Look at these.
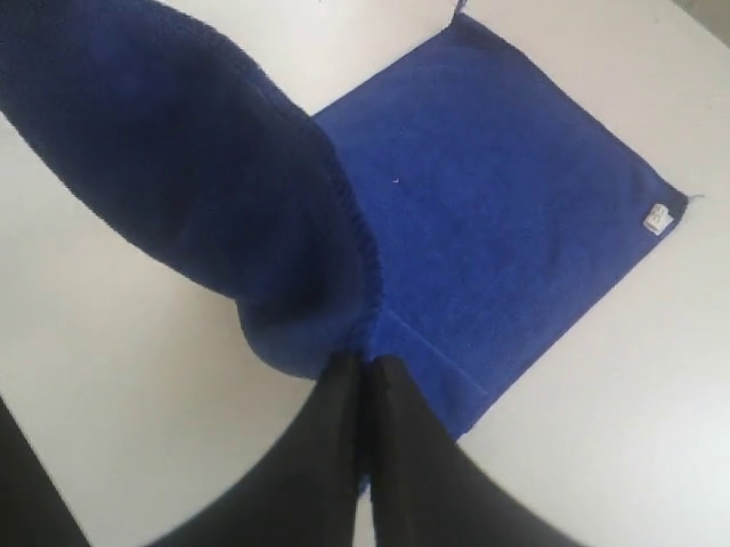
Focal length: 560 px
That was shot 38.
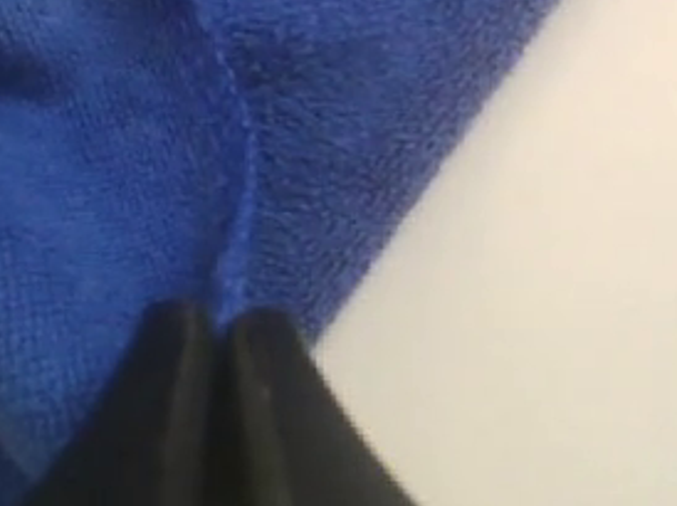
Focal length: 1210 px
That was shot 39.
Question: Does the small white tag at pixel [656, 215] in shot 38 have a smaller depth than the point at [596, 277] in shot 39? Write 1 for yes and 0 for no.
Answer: 0

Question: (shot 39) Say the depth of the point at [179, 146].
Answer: 15.0 centimeters

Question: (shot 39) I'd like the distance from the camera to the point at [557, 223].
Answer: 16.0 centimeters

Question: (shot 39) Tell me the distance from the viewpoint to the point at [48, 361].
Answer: 13.6 centimeters

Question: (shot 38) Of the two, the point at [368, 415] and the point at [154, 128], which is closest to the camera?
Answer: The point at [368, 415]

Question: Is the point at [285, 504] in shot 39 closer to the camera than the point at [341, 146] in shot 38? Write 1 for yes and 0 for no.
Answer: 1

